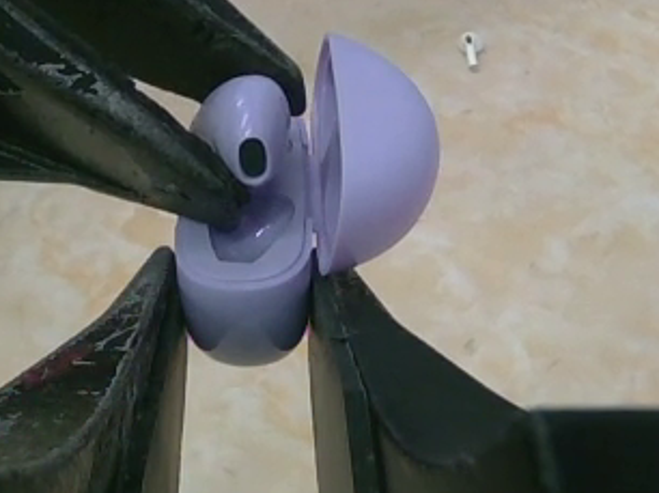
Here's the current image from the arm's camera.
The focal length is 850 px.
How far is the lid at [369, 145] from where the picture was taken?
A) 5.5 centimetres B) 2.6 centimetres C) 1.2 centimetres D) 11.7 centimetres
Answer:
D)
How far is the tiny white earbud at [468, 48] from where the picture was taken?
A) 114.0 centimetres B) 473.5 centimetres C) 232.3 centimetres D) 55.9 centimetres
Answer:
D)
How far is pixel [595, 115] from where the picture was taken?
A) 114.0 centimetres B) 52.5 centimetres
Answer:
B)
